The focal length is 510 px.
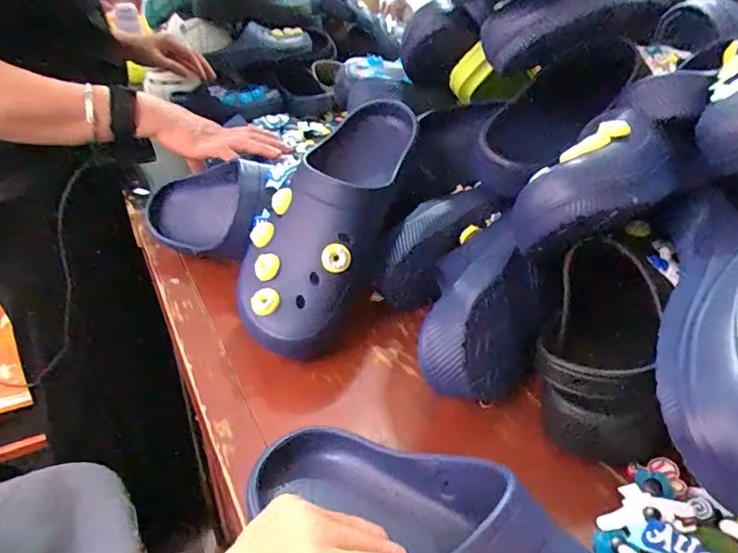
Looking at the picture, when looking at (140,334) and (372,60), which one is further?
(140,334)

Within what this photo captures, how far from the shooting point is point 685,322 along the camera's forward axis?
33.1 centimetres

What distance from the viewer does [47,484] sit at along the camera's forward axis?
766mm

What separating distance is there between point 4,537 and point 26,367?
0.386 meters

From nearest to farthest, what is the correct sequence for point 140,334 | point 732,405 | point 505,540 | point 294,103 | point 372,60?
point 505,540, point 732,405, point 372,60, point 140,334, point 294,103

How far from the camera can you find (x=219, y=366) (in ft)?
1.506

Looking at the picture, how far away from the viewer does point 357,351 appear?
468 millimetres

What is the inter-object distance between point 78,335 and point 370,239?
2.487ft

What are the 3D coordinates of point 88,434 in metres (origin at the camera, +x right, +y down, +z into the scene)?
(-0.577, 0.325, 1.043)

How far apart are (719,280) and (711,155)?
0.110 meters

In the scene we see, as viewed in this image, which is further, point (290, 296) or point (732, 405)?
point (290, 296)

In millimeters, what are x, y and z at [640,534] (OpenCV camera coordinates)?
(167, 159, 312)

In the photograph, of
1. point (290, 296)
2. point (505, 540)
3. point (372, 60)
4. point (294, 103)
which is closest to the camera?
point (505, 540)

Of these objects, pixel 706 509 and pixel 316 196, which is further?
pixel 316 196

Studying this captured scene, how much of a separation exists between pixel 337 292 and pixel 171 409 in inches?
31.27

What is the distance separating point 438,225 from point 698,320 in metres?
0.250

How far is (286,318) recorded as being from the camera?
435 millimetres

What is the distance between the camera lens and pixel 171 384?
106.3 centimetres

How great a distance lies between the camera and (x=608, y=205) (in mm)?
354

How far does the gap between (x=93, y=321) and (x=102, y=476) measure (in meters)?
0.299

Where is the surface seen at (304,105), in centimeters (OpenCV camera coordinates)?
(-14.9, -39.3, 116.6)

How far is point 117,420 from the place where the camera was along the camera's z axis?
3.454 ft

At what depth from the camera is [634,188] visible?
14.39 inches
